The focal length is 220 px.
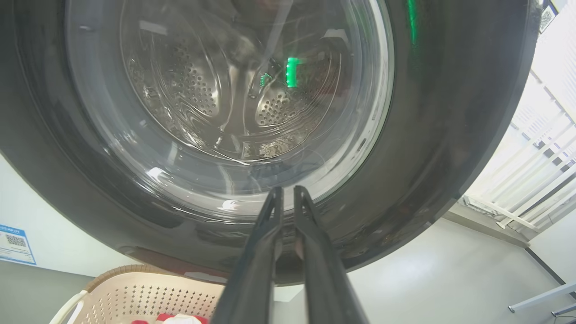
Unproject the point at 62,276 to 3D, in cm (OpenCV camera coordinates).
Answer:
(-41.6, 22.2, 37.5)

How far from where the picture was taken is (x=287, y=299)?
51.6 cm

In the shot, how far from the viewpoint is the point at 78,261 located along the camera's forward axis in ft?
1.141

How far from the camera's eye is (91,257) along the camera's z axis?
0.345 metres

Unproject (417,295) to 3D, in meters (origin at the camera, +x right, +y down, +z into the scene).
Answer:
(0.455, 0.492, 0.750)

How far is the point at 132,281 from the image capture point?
13.24 inches

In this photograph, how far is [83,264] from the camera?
0.353 meters

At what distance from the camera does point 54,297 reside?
1.136 ft

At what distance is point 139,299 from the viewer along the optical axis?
1.171 feet

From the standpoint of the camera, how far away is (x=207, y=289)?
14.74 inches

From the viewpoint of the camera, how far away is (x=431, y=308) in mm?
721
